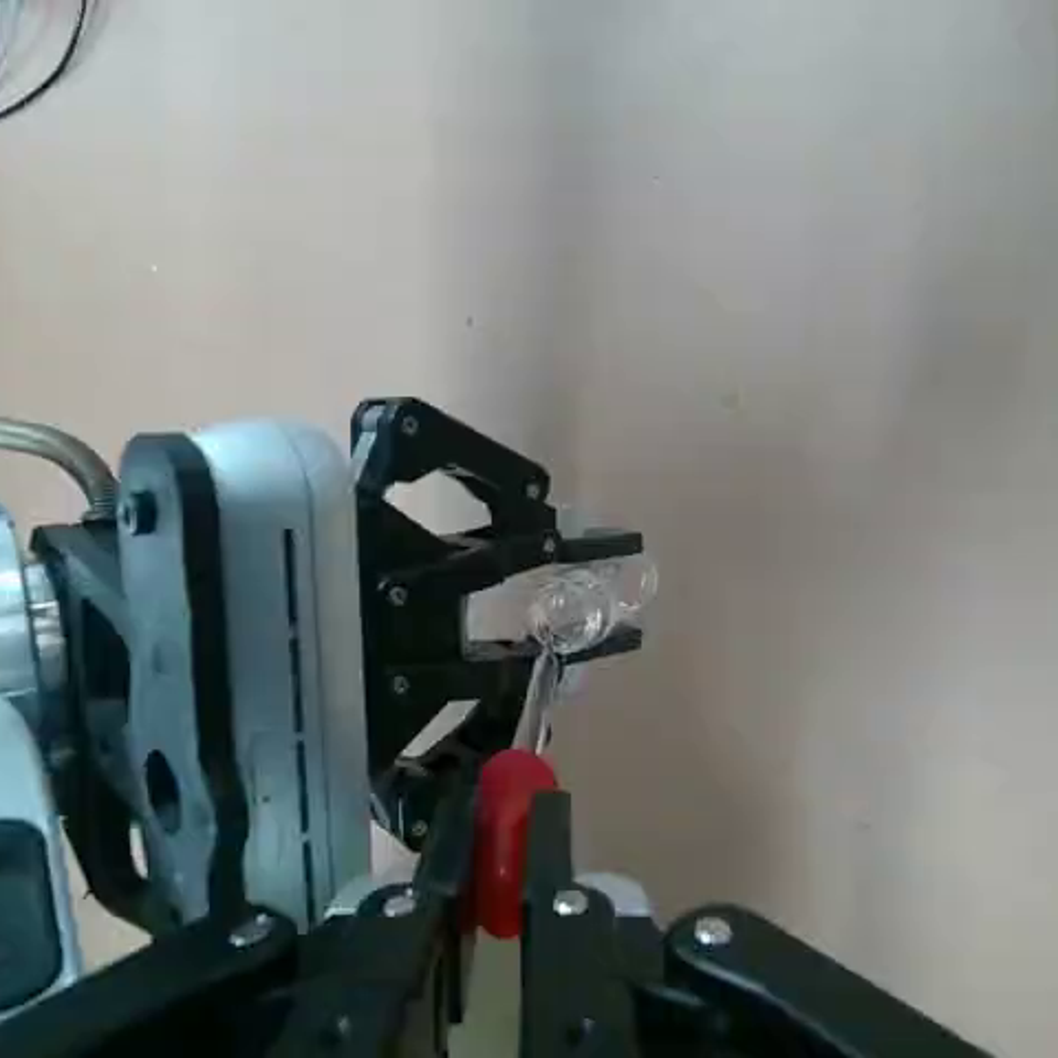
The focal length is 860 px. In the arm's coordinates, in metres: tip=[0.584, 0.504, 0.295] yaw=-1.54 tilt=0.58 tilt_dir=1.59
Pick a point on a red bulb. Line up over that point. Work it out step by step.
Red bulb: pixel (503, 821)
Spot straight below the gripper: (882, 592)
Offset right in the image: about 0.007 m (measured in the arm's xy plane; from this camera angle, the point appears left of the landing spot)
Offset up in the image: about 0.008 m (measured in the arm's xy plane; from this camera angle, the point appears below the landing spot)
Image right, in the arm's axes = (cos(yaw), sin(yaw)) = (cos(-1.54), sin(-1.54)) = (0.031, -1.000)
Image up, in the arm's axes = (-sin(yaw), cos(yaw)) = (1.000, 0.031)
Move = offset right * image right + offset up * image up = 0.007 * (0.031, -1.000) + 0.008 * (1.000, 0.031) = (0.008, -0.007) m
Goal = tip + move = (0.584, 0.504) + (0.008, -0.007) = (0.592, 0.497) m
Length of the move = sqrt(0.008^2 + (-0.007)^2) = 0.011 m
Lined up to begin with (within 0.02 m)? 0.011 < 0.02, so yes
